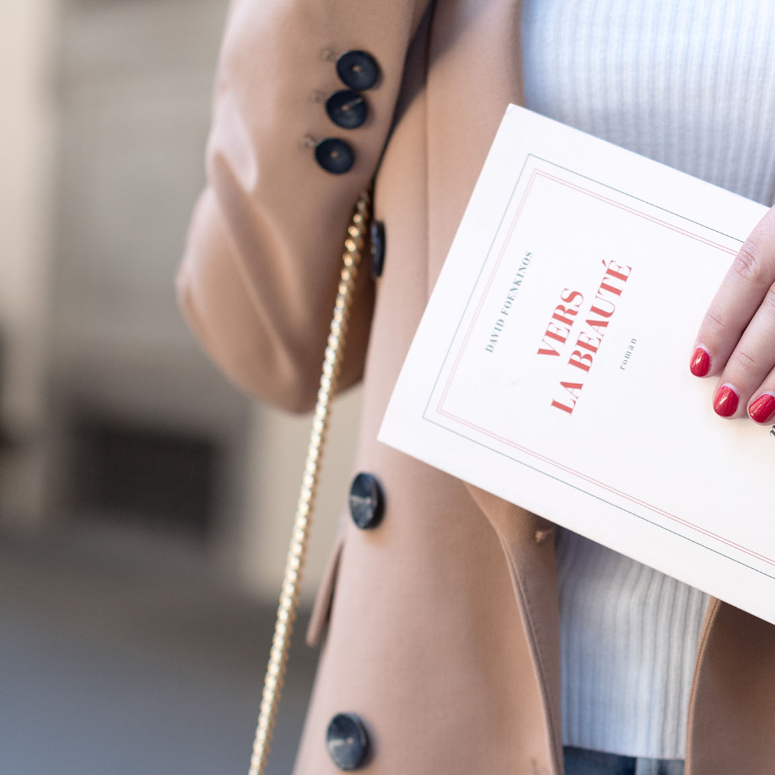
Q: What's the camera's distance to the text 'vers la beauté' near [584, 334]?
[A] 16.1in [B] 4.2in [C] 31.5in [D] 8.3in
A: [C]
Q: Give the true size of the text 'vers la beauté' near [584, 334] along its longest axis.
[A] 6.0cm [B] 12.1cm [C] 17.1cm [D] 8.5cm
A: [A]
